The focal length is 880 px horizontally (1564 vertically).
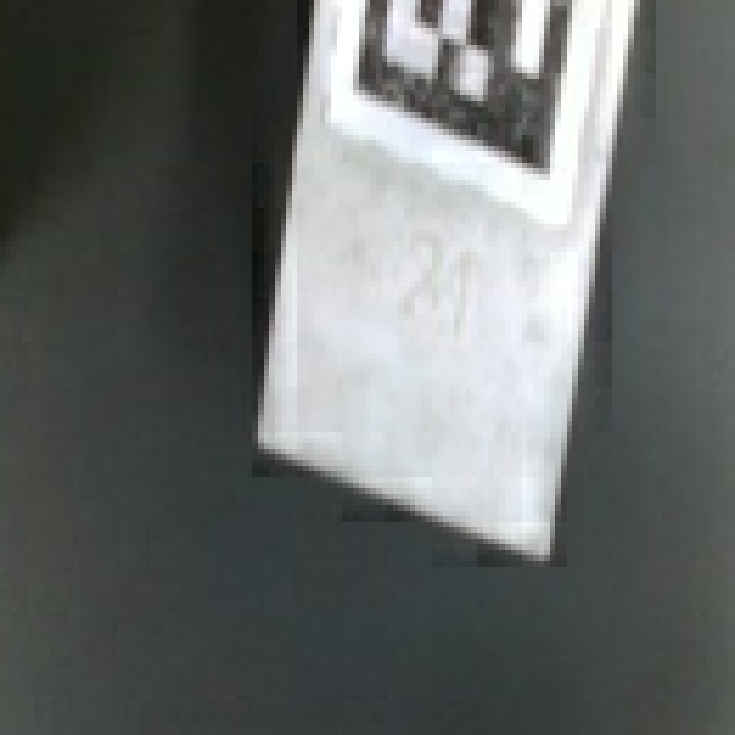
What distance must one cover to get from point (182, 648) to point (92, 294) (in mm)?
29

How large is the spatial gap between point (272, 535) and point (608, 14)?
2.27 inches

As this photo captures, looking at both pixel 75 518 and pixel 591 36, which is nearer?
pixel 591 36

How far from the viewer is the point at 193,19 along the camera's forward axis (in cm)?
11.4

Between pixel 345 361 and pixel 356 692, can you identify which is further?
pixel 356 692

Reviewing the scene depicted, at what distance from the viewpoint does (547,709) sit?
12.2 centimetres

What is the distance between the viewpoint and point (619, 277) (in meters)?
0.118

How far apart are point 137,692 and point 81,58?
47mm

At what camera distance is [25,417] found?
11.7cm

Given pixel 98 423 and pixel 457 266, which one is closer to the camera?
pixel 457 266

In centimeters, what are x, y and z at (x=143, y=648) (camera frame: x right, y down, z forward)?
(-3.0, 2.1, 12.0)

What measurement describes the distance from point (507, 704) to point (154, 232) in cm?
5.9

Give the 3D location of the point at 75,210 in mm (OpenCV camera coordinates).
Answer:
(-37, -11, 115)

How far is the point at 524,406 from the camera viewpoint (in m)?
0.092

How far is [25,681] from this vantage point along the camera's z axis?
0.119 metres

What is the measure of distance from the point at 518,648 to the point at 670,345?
31 millimetres

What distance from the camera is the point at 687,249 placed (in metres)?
0.118

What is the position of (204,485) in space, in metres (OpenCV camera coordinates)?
(-0.022, 0.009, 0.118)

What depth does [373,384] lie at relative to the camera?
3.61 inches

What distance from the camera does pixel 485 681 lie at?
0.121m

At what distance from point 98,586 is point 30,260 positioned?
25 millimetres
